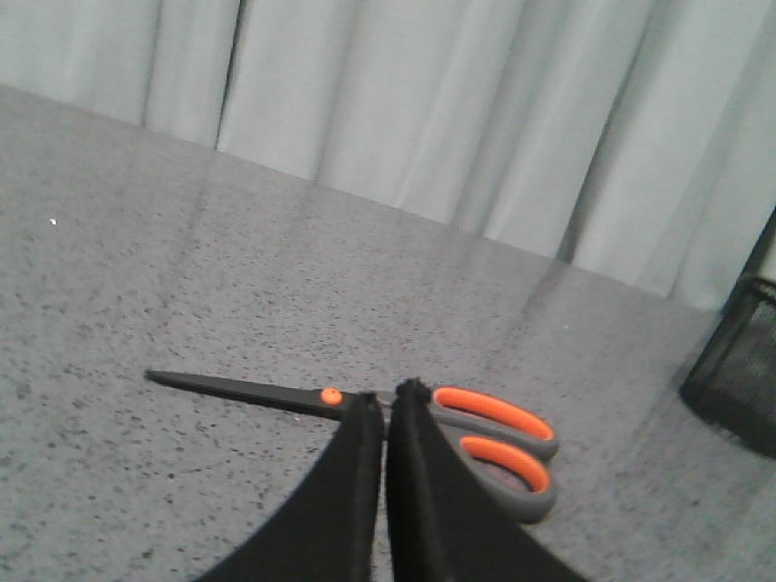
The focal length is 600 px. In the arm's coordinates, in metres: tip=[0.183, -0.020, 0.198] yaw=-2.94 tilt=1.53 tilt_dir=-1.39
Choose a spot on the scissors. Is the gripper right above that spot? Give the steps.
Scissors: at (450, 418)
Spot straight below the gripper: below the image
Gap right in the image ~ 0.070 m
Gap up in the image ~ 0.146 m
Image right, in the arm's axes = (cos(yaw), sin(yaw)) = (cos(-2.94), sin(-2.94)) = (-0.980, -0.200)
Image up, in the arm's axes = (-sin(yaw), cos(yaw)) = (0.200, -0.980)
Move = gap right * image right + gap up * image up = 0.070 * (-0.980, -0.200) + 0.146 * (0.200, -0.980) = (-0.039, -0.157) m
Target = tip + move = (0.183, -0.020) + (-0.039, -0.157) = (0.144, -0.177) m
Length of the move = sqrt((-0.039)**2 + (-0.157)**2) = 0.162 m
Lined up (within 0.02 m)? 0.162 >= 0.02, so no
